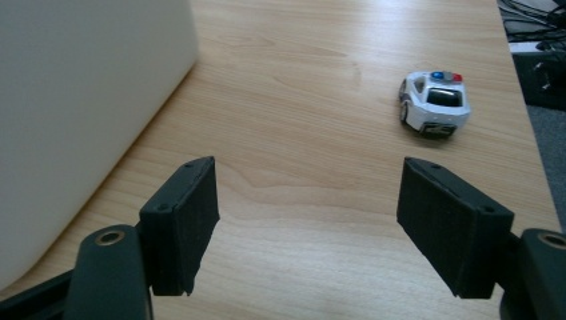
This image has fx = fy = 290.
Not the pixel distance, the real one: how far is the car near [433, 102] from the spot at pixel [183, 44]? about 19.7 centimeters
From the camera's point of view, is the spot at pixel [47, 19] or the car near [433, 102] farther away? the car near [433, 102]
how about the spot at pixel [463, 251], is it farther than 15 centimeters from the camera nope
